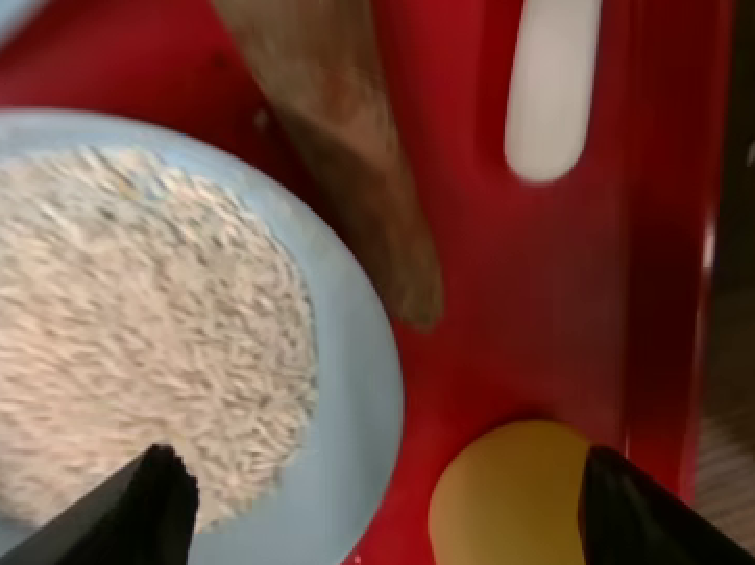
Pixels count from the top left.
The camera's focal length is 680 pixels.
Query: what sideways move puts the gripper in line with the red tray near x=491, y=286? [millimetres]
Result: right 29 millimetres
Query: Is the red tray near x=491, y=286 still farther away than 40 millimetres along the line the tool tip is pointing?
Result: yes
